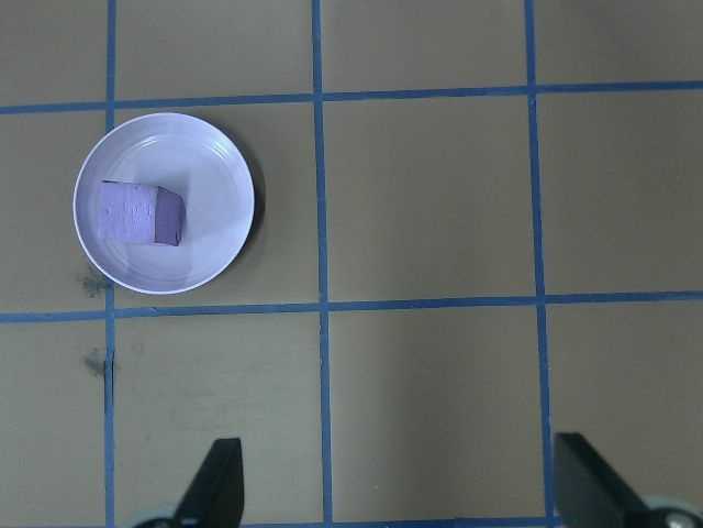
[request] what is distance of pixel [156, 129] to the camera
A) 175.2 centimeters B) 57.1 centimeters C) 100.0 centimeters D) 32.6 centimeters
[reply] B
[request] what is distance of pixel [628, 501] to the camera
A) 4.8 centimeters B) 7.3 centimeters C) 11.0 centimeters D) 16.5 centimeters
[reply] C
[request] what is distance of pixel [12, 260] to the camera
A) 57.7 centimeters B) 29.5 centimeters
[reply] A
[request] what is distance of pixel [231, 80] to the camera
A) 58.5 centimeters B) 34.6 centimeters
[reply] A
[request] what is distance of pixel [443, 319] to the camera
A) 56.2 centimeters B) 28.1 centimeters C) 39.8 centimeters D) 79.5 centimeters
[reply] A
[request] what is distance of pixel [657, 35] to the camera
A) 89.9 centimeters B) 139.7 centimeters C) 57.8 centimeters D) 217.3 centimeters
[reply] C
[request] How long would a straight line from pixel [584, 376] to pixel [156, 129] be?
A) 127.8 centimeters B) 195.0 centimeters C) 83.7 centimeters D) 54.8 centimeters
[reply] D
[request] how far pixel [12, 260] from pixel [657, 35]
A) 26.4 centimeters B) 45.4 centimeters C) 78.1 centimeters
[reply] C
